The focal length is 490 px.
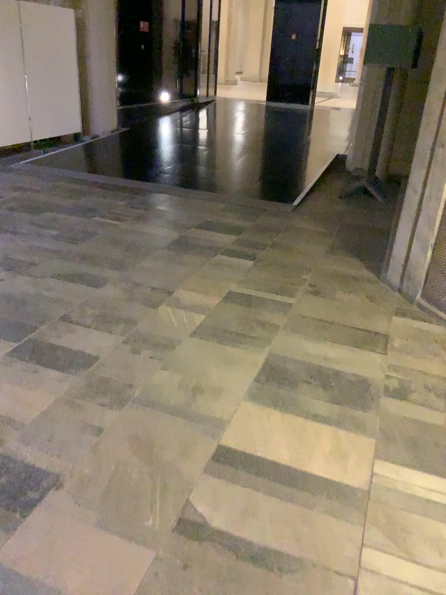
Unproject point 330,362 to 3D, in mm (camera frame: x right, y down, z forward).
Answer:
(570, 378, 2613)

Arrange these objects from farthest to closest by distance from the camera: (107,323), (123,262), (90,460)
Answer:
(123,262) > (107,323) > (90,460)

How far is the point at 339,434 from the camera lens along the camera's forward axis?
6.89 feet

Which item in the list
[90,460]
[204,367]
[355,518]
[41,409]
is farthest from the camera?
[204,367]

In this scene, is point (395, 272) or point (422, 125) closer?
point (422, 125)

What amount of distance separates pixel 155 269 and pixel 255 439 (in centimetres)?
182

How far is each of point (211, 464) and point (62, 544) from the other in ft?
1.94

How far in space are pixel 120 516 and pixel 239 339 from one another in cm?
129

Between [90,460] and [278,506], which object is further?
[90,460]

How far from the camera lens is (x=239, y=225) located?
4.63 meters

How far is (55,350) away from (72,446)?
2.40 feet

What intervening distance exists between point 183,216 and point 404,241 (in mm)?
2235

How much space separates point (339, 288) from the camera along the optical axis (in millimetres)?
3496

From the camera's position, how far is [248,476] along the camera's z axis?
1860mm

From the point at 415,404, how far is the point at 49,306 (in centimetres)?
210

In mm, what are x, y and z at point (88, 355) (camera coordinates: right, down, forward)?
(-686, 331, 2531)

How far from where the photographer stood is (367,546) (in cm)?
161

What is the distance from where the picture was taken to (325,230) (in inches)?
181

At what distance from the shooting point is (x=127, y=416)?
2129 mm

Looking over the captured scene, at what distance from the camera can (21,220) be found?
443cm

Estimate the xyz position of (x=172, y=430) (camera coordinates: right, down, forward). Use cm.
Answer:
(-21, 58, 206)

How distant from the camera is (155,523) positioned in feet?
5.41

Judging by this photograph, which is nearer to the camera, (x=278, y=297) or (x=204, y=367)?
(x=204, y=367)
